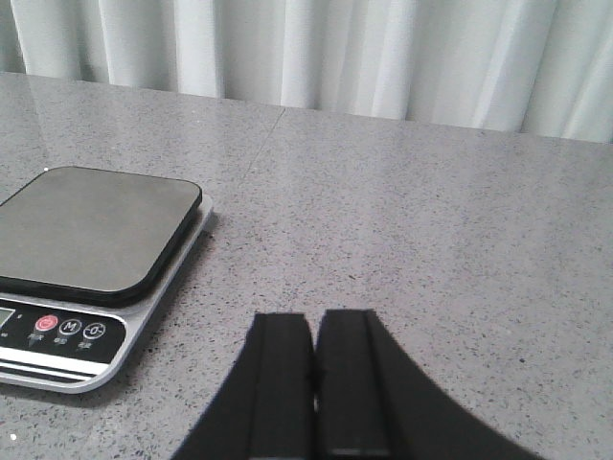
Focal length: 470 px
Input: Of point (388, 309) and point (140, 170), which lies nearer to the camera?
Output: point (388, 309)
Input: For my depth test, please say which of point (397, 374) and point (580, 119) is the farther object.
Output: point (580, 119)
Input: Can you tell how far point (468, 49) is from the camera in m?
Output: 0.620
Input: Point (200, 203) is it farther from camera than point (384, 195)? Return a boolean.
Output: False
Input: I'm wondering how far point (580, 119) is from point (388, 309). [m]
Output: 0.469
